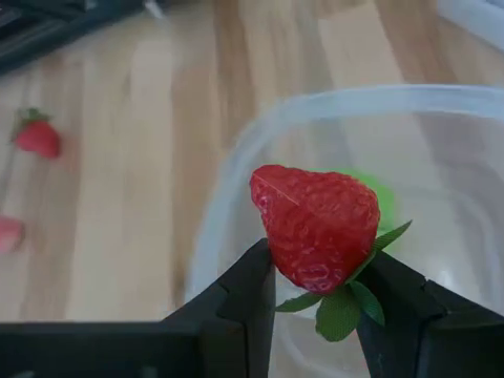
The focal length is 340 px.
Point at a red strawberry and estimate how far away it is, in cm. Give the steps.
Location: (319, 208)
Edge pixels: (303, 286), (318, 173)
Apparent size = √((318 − 303)² + (286 − 173)²) = 114 px
Physical size ≈ 3.1 cm
Depth = focal length × physical size / apparent size = 340 × 3.1 / 114 = 9.2 cm
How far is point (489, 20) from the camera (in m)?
0.199
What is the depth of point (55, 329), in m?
0.035
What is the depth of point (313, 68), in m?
0.250
